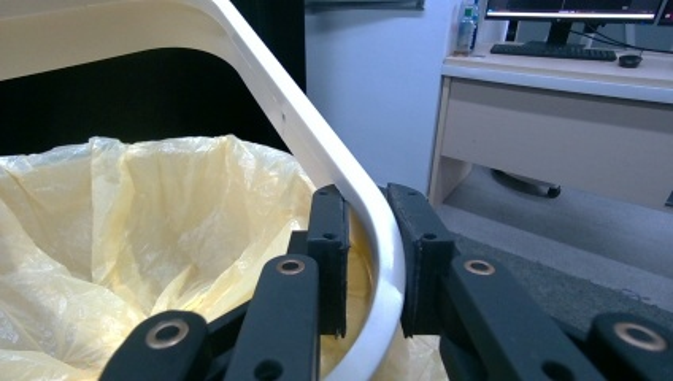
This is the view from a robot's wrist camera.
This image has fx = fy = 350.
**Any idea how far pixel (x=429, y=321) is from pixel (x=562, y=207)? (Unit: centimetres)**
Looks like 194.2 cm.

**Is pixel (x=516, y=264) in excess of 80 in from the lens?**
No.

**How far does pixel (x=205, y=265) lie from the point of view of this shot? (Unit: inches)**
That's 8.6 in.

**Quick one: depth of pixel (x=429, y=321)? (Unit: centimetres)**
Approximately 8.0 cm.

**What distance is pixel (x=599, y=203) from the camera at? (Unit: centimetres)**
That's 169.4 cm.

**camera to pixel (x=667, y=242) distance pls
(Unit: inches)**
56.9 in or so.

